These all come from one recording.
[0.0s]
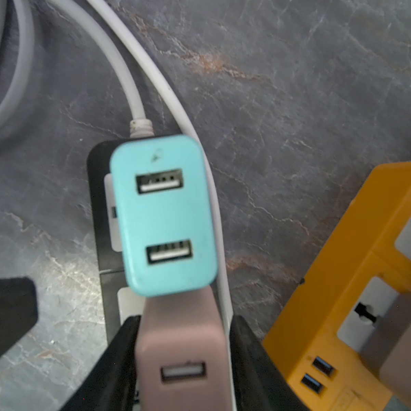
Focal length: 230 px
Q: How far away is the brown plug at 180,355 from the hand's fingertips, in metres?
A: 0.034 metres
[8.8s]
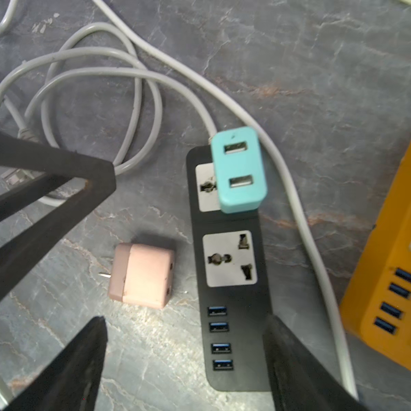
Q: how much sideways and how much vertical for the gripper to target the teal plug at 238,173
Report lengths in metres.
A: right: 0.031 metres / up: 0.042 metres
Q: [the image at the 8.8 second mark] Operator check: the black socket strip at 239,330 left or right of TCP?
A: right
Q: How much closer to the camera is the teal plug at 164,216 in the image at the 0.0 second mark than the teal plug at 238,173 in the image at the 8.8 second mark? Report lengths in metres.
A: 0.064 metres
